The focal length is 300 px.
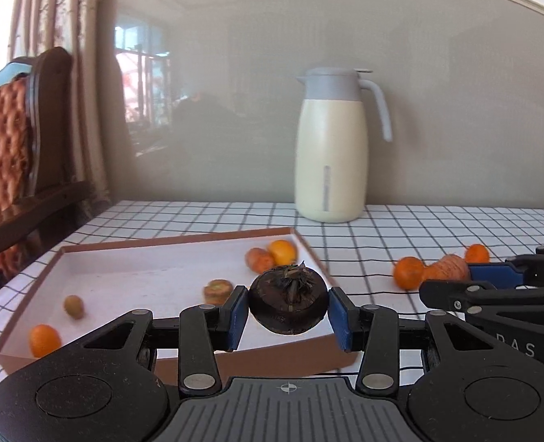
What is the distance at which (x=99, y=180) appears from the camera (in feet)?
2.215

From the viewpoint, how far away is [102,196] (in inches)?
27.20

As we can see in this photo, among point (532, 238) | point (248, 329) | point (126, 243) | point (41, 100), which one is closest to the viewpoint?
point (248, 329)

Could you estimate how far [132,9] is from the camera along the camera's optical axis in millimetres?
552

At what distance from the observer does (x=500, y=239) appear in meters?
0.446

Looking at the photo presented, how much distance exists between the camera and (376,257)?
42.1 centimetres

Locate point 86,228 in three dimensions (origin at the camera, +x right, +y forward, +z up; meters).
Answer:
(-0.373, 0.530, -0.015)

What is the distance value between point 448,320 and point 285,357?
151mm

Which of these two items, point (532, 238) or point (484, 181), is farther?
point (484, 181)

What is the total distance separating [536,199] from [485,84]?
34.8 centimetres

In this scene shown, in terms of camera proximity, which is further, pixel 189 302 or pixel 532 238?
pixel 532 238

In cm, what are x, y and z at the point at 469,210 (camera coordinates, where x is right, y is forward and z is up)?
(44.1, 58.0, 2.4)

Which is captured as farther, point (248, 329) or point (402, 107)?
point (402, 107)

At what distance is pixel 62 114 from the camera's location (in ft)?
1.868

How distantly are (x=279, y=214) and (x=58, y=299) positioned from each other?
41.4 centimetres

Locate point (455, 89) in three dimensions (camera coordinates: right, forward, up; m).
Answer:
(0.405, 0.542, 0.296)

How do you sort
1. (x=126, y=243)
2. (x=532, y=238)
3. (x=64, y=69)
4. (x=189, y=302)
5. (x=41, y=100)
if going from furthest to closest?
(x=64, y=69)
(x=41, y=100)
(x=532, y=238)
(x=126, y=243)
(x=189, y=302)

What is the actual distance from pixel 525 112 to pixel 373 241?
0.556 meters

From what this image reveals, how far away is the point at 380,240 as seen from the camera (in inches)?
18.62

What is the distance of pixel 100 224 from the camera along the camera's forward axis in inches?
21.72

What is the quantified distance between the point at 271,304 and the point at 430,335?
0.244 feet

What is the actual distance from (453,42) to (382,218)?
441 mm

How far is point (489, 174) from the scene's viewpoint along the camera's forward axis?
59.7cm
